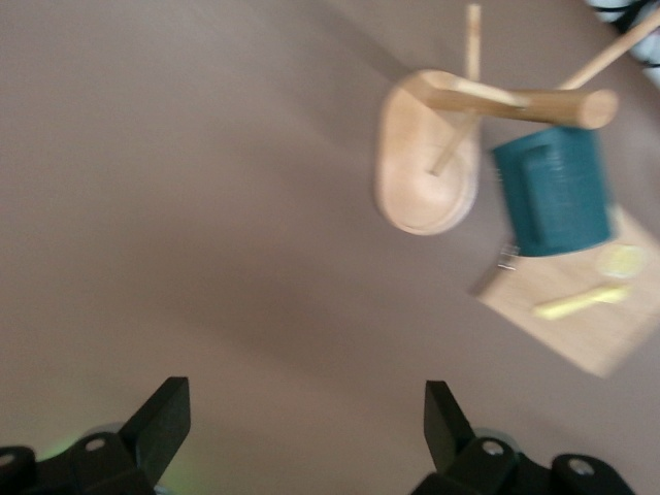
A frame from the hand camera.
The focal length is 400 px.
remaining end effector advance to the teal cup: 14.1 centimetres
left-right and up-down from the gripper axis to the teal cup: right: 17.8 centimetres / up: 9.0 centimetres
